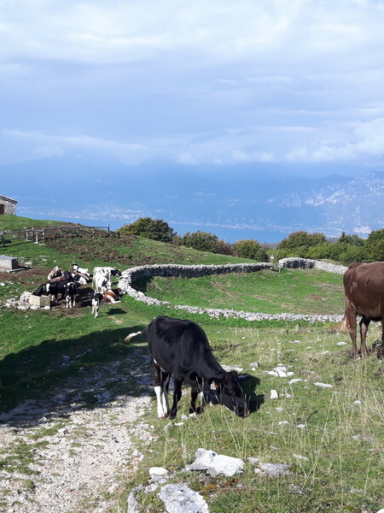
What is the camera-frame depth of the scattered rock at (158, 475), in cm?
825.0
